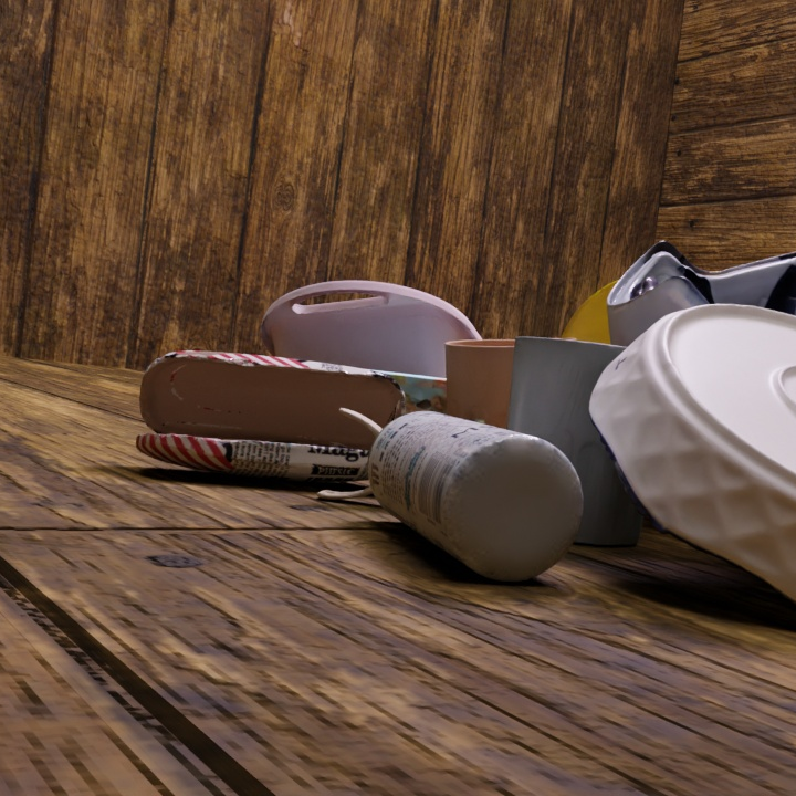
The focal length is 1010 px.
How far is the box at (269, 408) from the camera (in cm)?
61.4
